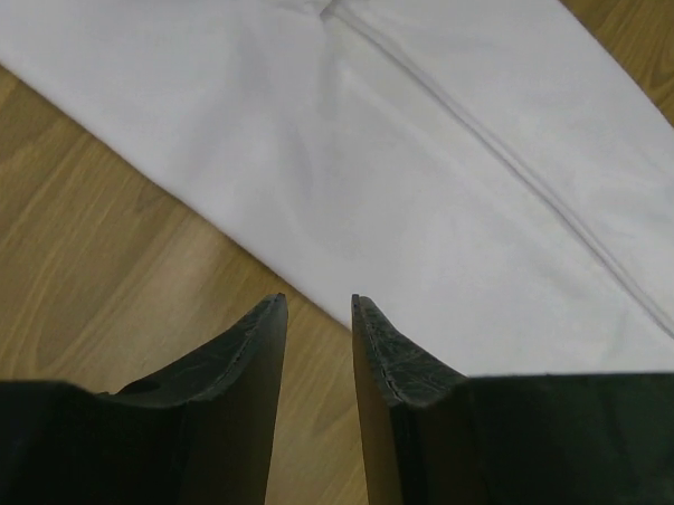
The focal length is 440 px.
point 544,303 distance to camera: 26.9 centimeters.
range point 544,303 to point 310,187: 16.1 centimeters.
farther of point 504,312 and point 117,106: Point 504,312.
estimated depth of point 12,162: 21.3 centimeters.
point 49,182 z-depth: 21.6 centimeters.
